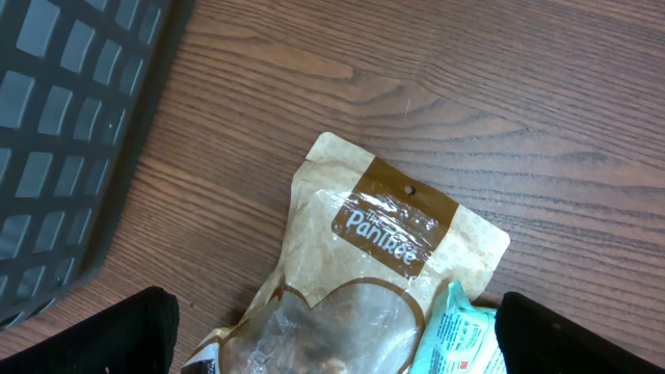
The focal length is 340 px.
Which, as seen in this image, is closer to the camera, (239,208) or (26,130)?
(26,130)

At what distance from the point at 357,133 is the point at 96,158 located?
178mm

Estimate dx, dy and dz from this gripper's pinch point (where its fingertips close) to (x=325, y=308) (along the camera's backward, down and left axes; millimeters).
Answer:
(-127, 46, 4)

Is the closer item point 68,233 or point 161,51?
point 68,233

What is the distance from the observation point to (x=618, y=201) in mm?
228

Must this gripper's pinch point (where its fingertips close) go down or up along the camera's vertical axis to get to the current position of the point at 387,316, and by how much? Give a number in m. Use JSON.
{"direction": "down", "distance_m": 0.054}

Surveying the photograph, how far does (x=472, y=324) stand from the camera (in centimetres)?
20.6

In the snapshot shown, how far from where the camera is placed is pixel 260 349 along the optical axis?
0.212 metres

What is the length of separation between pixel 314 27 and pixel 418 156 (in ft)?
0.419

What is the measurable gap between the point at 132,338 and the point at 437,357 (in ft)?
0.632

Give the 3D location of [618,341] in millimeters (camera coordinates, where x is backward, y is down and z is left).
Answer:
(-226, 104, -193)

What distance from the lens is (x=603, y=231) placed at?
0.751ft

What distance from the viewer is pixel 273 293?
219 mm

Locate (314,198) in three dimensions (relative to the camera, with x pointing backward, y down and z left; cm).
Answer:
(-22.8, 0.8, 1.3)

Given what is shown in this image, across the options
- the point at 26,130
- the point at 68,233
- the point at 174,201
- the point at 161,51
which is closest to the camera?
the point at 26,130

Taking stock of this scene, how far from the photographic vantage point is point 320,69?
25.9 cm

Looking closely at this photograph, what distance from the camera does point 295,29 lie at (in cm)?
26.3

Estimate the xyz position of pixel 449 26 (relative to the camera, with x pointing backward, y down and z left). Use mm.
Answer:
(-247, -119, -85)

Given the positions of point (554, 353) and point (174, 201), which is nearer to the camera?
point (554, 353)

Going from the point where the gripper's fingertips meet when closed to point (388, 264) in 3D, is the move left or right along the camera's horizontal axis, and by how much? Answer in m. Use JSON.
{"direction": "right", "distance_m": 0.038}

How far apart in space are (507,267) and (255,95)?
227mm

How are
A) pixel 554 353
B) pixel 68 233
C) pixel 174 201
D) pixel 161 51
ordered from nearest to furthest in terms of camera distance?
pixel 554 353 < pixel 68 233 < pixel 161 51 < pixel 174 201

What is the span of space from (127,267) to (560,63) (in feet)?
1.201

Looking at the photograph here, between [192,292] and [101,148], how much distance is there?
126 millimetres

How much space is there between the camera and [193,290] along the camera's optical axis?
267 millimetres

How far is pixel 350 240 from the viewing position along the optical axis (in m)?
0.230

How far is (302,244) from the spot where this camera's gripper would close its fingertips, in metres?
0.129
